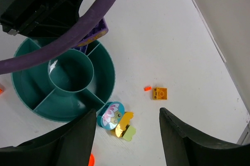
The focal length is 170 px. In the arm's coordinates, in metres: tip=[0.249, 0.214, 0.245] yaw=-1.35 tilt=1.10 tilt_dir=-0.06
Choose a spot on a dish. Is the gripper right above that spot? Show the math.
Dish: pixel (109, 79)
Spot straight below the gripper: (80, 114)
Gap right in the image ≈ 0.034 m
Gap up in the image ≈ 0.062 m
Image right, in the arm's axes = (cos(yaw), sin(yaw)) = (cos(-1.35), sin(-1.35)) = (0.219, -0.976)
Image up, in the arm's axes = (-sin(yaw), cos(yaw)) = (0.976, 0.219)
Move = gap right · image right + gap up · image up = 0.034 · (0.219, -0.976) + 0.062 · (0.976, 0.219) = (0.068, -0.020) m
Target = tip + move = (0.249, 0.214) + (0.068, -0.020) = (0.317, 0.194) m
Length of the move = √(0.068² + (-0.020)²) = 0.071 m
Lined up (within 0.02 m)? 0.071 ≥ 0.02, so no
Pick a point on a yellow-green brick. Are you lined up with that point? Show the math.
Yellow-green brick: pixel (129, 133)
Spot straight below the gripper: (80, 114)
Gap right in the image ≈ 0.100 m
Gap up in the image ≈ -0.042 m
Image right, in the arm's axes = (cos(yaw), sin(yaw)) = (cos(-1.35), sin(-1.35)) = (0.219, -0.976)
Image up, in the arm's axes = (-sin(yaw), cos(yaw)) = (0.976, 0.219)
Move = gap right · image right + gap up · image up = 0.100 · (0.219, -0.976) + (-0.042) · (0.976, 0.219) = (-0.019, -0.107) m
Target = tip + move = (0.249, 0.214) + (-0.019, -0.107) = (0.230, 0.107) m
Length of the move = √((-0.019)² + (-0.107)²) = 0.109 m
Lined up (within 0.02 m)? 0.109 ≥ 0.02, so no
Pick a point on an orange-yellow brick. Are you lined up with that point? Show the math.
Orange-yellow brick: pixel (160, 94)
Spot straight below the gripper: (80, 114)
Gap right in the image ≈ 0.189 m
Gap up in the image ≈ 0.051 m
Image right, in the arm's axes = (cos(yaw), sin(yaw)) = (cos(-1.35), sin(-1.35)) = (0.219, -0.976)
Image up, in the arm's axes = (-sin(yaw), cos(yaw)) = (0.976, 0.219)
Move = gap right · image right + gap up · image up = 0.189 · (0.219, -0.976) + 0.051 · (0.976, 0.219) = (0.091, -0.173) m
Target = tip + move = (0.249, 0.214) + (0.091, -0.173) = (0.340, 0.041) m
Length of the move = √(0.091² + (-0.173)²) = 0.195 m
Lined up (within 0.02 m)? 0.195 ≥ 0.02, so no
